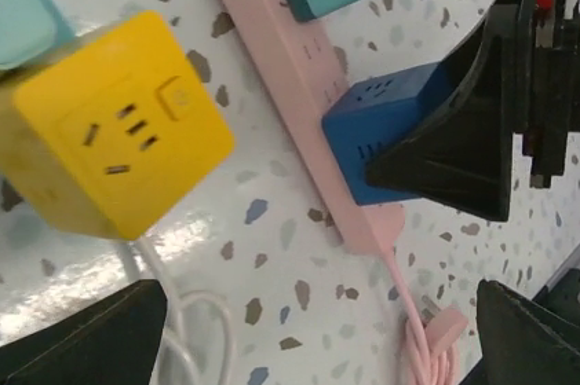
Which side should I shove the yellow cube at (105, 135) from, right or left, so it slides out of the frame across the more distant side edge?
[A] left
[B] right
[A]

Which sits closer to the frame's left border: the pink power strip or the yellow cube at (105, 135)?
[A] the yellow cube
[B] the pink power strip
[A]

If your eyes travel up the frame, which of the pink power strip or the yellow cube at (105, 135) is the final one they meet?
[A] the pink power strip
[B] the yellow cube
[A]

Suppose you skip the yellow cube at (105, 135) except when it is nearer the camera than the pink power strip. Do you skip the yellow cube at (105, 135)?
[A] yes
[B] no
[B]

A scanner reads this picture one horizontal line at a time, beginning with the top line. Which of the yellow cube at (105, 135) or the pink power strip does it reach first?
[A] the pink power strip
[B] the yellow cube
[A]

